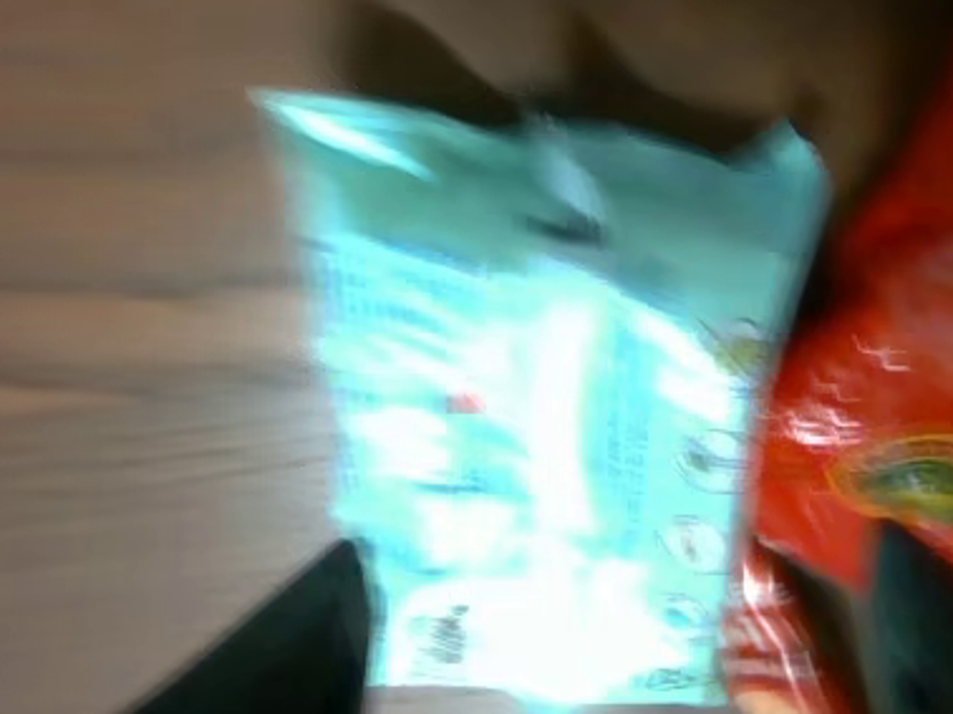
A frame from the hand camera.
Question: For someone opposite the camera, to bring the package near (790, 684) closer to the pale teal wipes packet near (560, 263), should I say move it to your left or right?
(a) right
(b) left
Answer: (a)

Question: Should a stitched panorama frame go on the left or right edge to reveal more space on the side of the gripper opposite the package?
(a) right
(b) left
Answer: (b)

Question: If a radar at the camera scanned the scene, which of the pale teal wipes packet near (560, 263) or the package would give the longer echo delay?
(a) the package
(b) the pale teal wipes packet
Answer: (a)

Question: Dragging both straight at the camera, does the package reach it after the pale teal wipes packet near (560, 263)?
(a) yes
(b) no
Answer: (a)

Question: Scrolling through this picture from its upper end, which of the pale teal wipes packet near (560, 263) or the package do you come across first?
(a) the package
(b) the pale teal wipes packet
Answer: (b)

